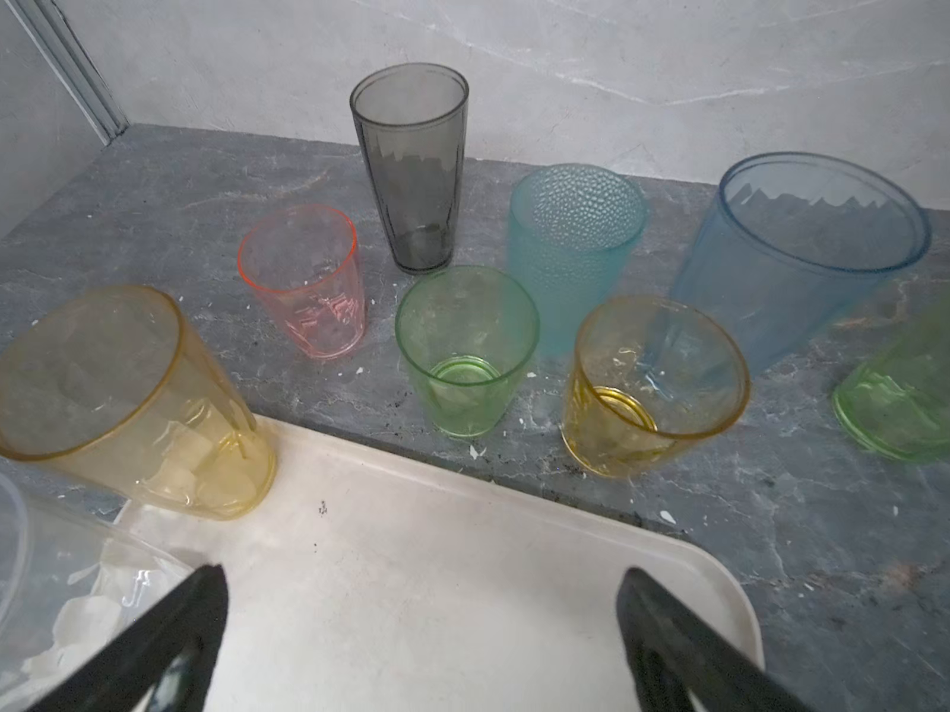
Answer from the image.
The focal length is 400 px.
> A guess about which side of the pale blue tumbler at (811, 228) the pink tumbler at (321, 317) is on turned out correct. Which side was guessed, left or right?
left
> After spinning the image half a turn, is the pale blue tumbler at (811, 228) on the left-hand side?
yes
> If the gripper moved sideways into the pink tumbler at (321, 317), which side of the gripper, left or right, would lead into the contact, as the camera sees it?
left
